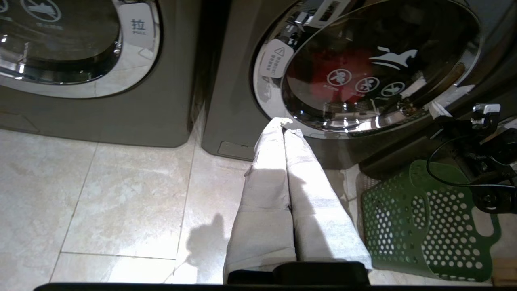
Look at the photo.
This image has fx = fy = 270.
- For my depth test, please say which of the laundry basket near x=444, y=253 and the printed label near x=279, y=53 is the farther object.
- the laundry basket
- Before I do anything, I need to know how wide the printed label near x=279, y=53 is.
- roughly 5.4 centimetres
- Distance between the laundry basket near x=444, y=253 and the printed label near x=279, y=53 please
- roughly 98.5 centimetres
